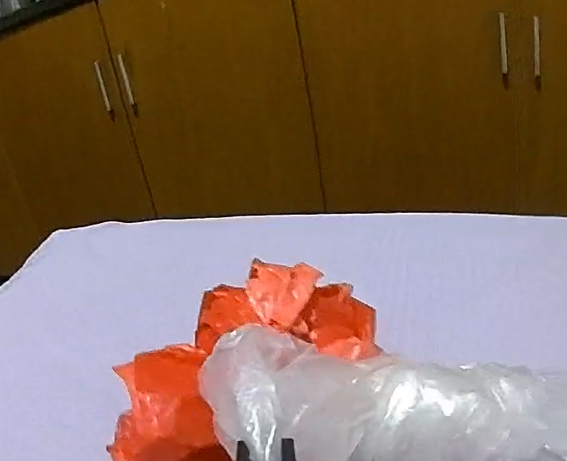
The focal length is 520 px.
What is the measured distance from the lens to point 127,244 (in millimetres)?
390

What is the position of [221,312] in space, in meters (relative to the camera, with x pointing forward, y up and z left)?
(0.191, -0.031, 0.023)

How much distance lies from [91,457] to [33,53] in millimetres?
1036

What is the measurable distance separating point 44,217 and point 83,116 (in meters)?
0.320

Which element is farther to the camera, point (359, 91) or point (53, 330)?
point (359, 91)

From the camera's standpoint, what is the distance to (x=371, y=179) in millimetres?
970

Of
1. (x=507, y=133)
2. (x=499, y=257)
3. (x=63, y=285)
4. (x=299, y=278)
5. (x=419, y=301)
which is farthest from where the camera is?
(x=507, y=133)

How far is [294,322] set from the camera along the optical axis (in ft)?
0.605

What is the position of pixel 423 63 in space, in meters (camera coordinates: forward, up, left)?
(0.837, 0.297, -0.240)

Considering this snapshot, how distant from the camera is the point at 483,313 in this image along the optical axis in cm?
25.1

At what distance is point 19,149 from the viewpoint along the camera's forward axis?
1.124 meters

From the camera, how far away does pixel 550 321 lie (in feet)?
0.779

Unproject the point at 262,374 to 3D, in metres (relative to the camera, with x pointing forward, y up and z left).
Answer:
(0.134, -0.038, 0.006)

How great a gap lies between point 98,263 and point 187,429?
0.253 meters

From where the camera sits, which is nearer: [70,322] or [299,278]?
[299,278]

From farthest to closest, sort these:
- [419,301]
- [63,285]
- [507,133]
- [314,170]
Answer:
[314,170]
[507,133]
[63,285]
[419,301]

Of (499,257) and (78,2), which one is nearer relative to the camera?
(499,257)

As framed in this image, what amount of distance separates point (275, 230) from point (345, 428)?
0.781ft

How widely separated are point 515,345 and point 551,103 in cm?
73.7

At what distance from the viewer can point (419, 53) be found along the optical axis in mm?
833

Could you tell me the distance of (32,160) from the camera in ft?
3.706

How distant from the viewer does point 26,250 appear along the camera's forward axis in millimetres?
1285

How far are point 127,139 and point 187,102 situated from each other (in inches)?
6.54
